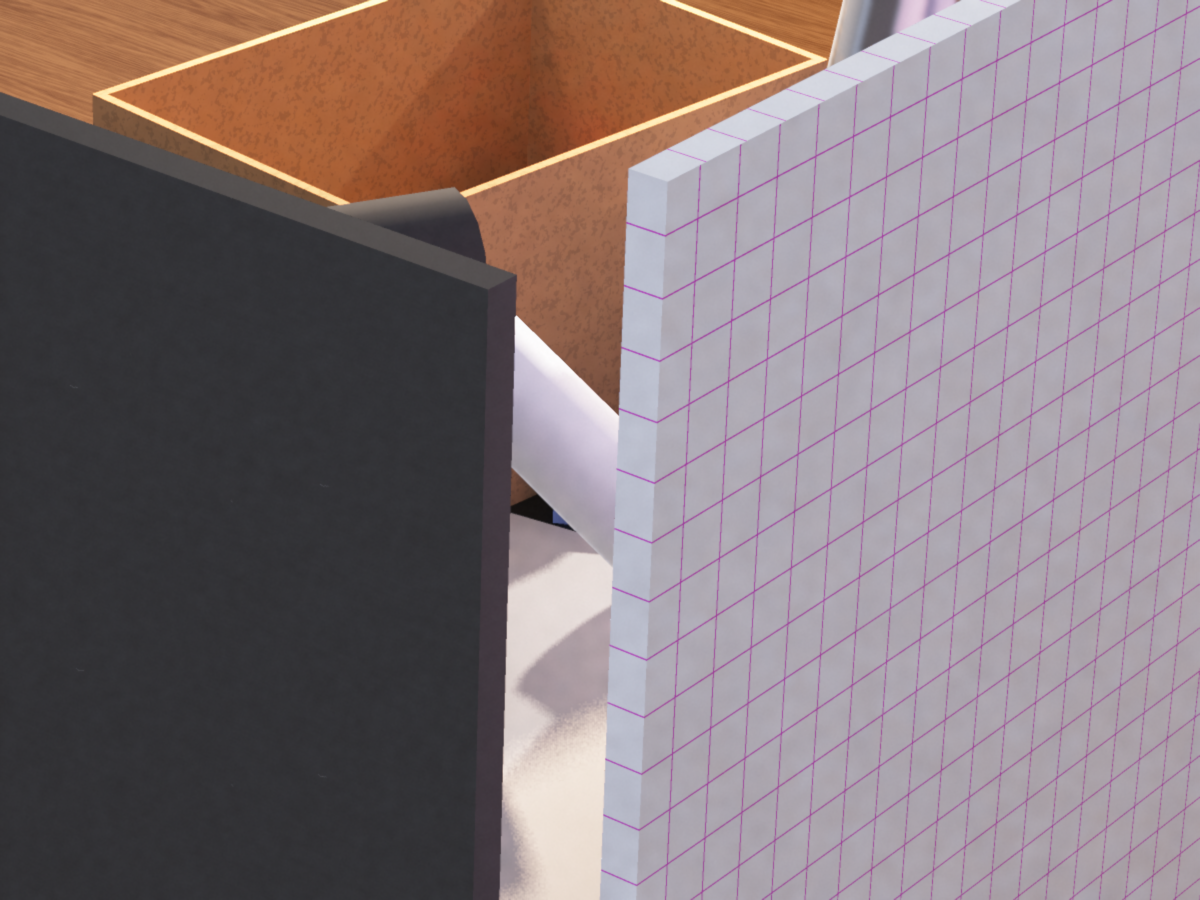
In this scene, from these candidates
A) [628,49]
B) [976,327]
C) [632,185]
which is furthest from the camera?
[628,49]

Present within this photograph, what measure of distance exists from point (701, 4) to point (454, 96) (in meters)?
2.609

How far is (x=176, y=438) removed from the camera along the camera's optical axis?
2130 mm

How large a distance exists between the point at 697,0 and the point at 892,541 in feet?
11.586

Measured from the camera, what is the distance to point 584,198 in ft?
9.066

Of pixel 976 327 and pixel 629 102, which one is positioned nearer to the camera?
pixel 976 327

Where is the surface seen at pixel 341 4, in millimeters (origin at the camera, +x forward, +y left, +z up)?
(5575, 313, 539)

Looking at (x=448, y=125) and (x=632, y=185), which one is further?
(x=448, y=125)

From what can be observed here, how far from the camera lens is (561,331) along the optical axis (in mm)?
2791

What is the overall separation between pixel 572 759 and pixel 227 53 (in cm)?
56.6

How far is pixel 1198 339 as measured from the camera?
234.4cm

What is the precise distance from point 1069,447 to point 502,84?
88.7 cm

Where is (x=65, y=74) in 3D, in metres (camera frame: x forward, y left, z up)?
(5.352, 0.620, 0.436)

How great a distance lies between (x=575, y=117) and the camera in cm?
306.2

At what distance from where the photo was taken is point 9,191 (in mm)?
2140

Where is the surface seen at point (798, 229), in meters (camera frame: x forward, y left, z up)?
(1.989, -0.086, 0.095)

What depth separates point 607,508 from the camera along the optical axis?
2.449m

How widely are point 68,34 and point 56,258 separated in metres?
3.370

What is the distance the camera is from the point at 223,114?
2.881 metres

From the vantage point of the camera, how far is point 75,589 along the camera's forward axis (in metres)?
2.211

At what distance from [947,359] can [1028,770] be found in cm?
29.3

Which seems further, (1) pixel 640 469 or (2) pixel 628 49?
(2) pixel 628 49

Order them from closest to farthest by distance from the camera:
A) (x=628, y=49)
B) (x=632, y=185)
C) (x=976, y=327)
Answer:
(x=632, y=185), (x=976, y=327), (x=628, y=49)
